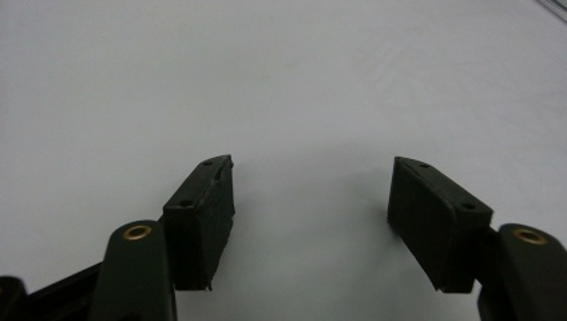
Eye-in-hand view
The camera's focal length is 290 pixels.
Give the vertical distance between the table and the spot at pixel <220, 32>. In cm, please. 0.0cm
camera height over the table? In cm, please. 10.5cm
